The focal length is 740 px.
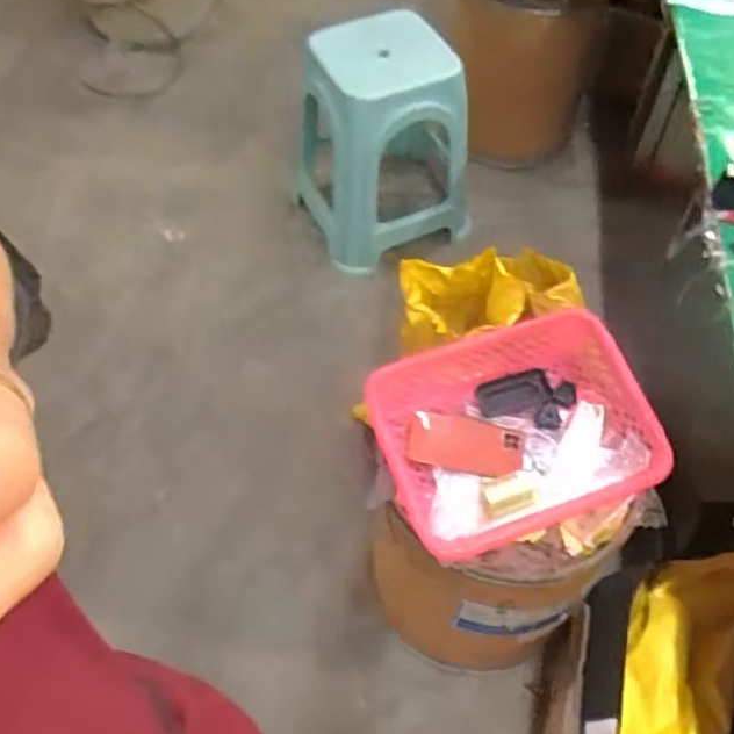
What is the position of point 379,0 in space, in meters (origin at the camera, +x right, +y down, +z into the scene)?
(0.038, -1.131, 2.297)

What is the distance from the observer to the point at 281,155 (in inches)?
72.11

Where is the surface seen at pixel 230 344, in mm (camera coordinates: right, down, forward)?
(-307, -51, 1677)

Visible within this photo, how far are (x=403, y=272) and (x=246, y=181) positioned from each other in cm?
71.9

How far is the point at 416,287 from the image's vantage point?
4.155 feet

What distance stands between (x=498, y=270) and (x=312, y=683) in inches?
30.56

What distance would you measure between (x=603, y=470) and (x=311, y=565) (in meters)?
0.652

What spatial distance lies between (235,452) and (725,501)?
96.7cm

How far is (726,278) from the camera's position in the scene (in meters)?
0.930

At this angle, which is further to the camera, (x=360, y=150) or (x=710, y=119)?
(x=360, y=150)

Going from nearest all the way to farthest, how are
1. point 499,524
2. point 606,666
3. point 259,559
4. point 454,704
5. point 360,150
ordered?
point 499,524 → point 606,666 → point 454,704 → point 259,559 → point 360,150

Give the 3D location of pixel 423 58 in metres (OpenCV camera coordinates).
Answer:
(0.111, -0.606, 1.461)

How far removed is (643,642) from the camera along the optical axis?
101.9cm

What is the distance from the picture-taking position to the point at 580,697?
103.3cm

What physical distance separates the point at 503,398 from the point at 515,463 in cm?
9.2

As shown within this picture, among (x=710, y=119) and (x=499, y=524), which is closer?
(x=499, y=524)

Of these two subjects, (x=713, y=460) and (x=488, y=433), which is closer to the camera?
(x=488, y=433)

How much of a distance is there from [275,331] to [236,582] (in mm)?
558

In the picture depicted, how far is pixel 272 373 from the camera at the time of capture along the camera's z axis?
165.6 cm

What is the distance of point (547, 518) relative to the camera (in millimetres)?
931

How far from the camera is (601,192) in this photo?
1998mm

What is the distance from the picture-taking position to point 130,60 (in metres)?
1.997

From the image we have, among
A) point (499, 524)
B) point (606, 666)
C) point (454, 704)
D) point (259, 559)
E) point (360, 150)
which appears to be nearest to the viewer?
point (499, 524)
